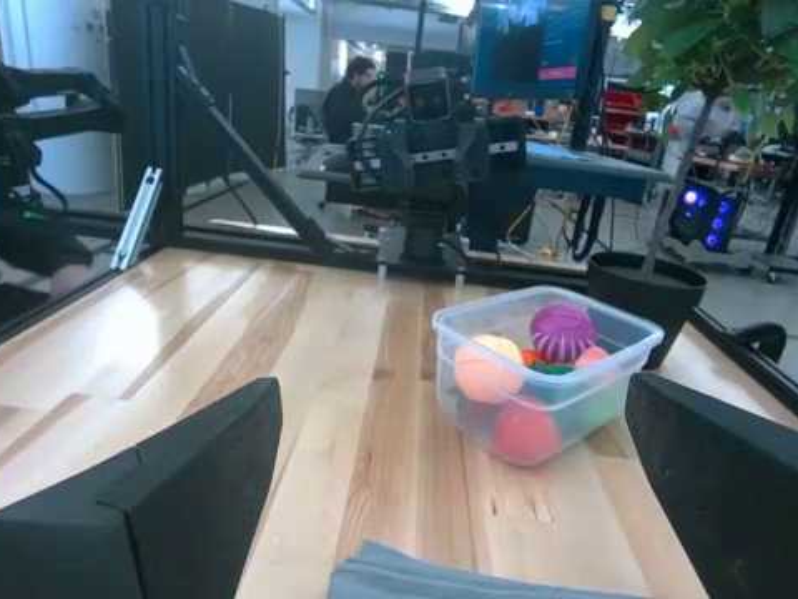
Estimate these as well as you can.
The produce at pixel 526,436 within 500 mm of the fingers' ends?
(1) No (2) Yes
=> 2
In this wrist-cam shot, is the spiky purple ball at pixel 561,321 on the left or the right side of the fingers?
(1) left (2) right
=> 2
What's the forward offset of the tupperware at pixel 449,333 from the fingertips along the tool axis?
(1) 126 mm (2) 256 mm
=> 2
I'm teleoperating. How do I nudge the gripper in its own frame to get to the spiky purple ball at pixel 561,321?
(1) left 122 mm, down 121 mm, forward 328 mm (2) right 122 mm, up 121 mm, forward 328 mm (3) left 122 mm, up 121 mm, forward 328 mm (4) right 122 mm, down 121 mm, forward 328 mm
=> 4
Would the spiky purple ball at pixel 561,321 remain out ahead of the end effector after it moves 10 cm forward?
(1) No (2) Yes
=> 2
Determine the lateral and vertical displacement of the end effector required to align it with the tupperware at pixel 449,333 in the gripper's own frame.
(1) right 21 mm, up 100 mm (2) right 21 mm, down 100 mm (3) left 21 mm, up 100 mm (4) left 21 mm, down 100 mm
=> 2
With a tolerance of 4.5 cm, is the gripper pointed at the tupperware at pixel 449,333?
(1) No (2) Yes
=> 1
